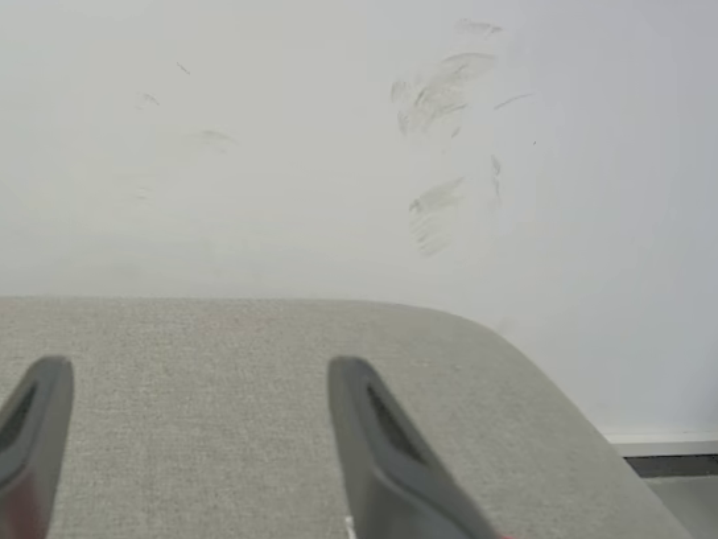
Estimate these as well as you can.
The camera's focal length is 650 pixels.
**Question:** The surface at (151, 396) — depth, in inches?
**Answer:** 12.3 in

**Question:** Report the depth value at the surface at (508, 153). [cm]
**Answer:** 62.2 cm

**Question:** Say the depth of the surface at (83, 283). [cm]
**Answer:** 55.2 cm

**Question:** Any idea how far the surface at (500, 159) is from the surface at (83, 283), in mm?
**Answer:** 386 mm

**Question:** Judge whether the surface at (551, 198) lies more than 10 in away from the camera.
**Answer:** Yep

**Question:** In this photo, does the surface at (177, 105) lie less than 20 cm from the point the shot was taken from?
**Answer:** Nope

